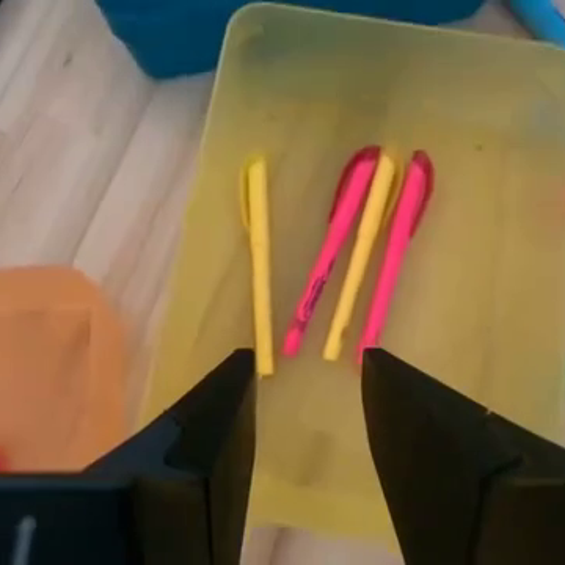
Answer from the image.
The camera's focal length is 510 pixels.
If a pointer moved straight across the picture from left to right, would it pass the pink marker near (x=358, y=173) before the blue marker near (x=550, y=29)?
yes
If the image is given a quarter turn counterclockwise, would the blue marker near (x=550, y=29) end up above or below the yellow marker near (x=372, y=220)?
above
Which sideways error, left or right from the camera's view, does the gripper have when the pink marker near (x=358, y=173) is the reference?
left
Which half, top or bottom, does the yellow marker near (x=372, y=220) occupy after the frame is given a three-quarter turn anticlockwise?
bottom
